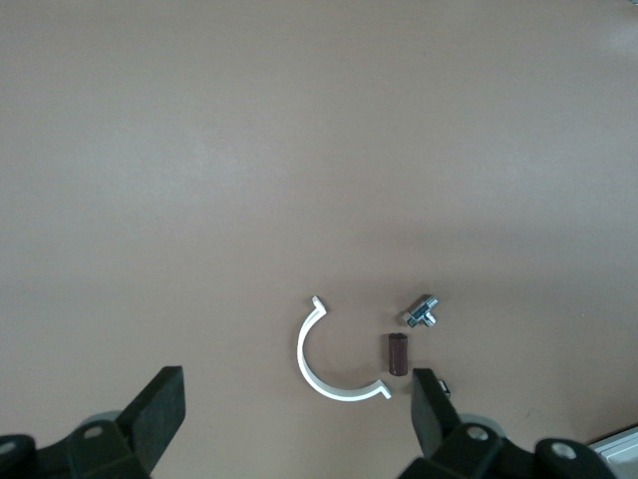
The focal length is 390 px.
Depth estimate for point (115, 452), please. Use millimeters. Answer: 104 millimeters.
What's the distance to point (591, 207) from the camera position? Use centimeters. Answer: 60.3 centimeters.
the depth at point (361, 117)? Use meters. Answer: 0.580 meters.
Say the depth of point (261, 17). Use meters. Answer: 0.561 meters.
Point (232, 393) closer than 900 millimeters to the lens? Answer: Yes.
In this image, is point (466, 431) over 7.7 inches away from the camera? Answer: No.
